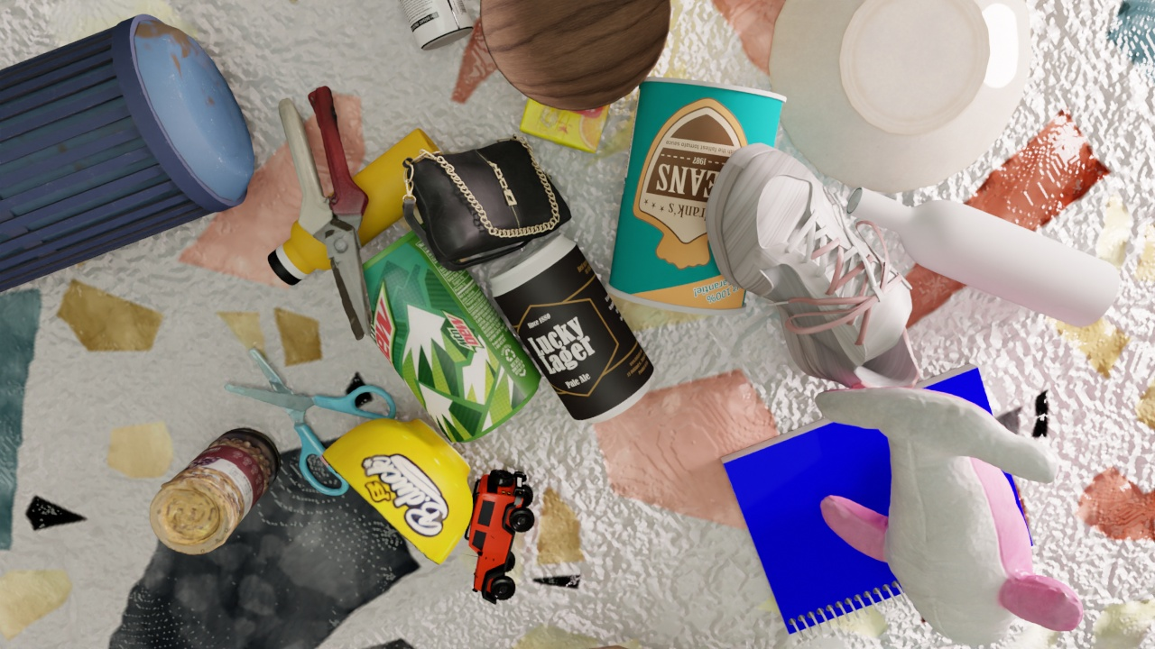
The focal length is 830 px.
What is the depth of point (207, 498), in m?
0.58
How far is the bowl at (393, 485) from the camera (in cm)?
60.9
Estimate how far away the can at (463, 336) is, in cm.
59.4
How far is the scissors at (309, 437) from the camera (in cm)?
64.1
